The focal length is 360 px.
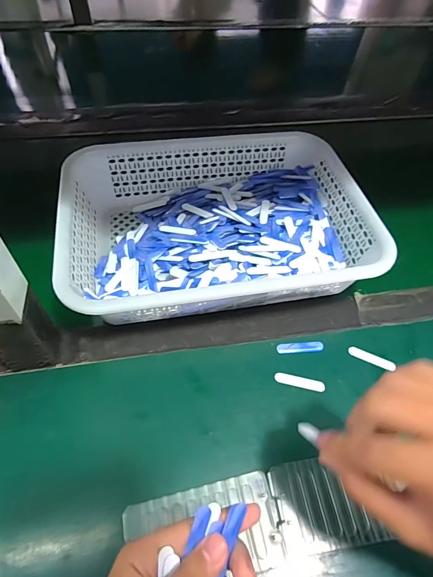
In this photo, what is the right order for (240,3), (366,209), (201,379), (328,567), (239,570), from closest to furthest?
(239,570) → (328,567) → (201,379) → (366,209) → (240,3)

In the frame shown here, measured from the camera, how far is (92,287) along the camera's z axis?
16.06 inches

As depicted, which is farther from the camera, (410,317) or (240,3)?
(240,3)

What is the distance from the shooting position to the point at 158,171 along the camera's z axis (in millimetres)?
506

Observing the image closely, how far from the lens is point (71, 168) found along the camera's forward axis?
17.57 inches

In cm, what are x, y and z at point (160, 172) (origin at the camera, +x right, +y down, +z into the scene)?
(-8.1, -16.6, 50.7)

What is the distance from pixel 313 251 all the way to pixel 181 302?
180mm

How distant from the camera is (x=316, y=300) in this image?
0.44m

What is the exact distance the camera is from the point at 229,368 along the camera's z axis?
0.38 m

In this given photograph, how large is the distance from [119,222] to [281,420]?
33.9 cm

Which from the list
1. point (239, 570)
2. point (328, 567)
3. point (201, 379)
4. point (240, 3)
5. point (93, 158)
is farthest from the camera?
point (240, 3)

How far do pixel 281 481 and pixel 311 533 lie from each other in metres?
0.04

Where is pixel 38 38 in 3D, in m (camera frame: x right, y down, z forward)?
(-0.677, -0.951, 1.347)

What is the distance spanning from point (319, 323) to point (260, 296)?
0.09 metres

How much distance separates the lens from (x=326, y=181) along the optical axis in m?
0.49

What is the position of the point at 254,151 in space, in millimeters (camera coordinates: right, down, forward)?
(54, -199, 515)

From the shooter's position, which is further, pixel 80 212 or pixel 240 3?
pixel 240 3

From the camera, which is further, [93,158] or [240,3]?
[240,3]

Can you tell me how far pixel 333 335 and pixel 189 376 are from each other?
6.65 inches

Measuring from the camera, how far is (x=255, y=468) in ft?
1.05

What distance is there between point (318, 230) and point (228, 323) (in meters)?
0.18

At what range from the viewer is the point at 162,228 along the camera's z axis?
0.47 m

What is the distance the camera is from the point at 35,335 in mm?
325
